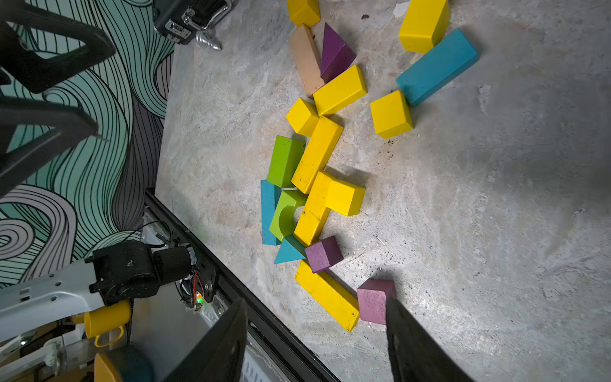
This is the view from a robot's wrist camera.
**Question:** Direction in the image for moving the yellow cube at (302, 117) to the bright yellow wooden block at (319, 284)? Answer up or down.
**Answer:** down

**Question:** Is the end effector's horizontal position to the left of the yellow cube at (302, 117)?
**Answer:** no

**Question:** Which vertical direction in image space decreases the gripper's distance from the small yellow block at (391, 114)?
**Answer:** up

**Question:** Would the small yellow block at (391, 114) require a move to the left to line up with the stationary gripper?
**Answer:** yes

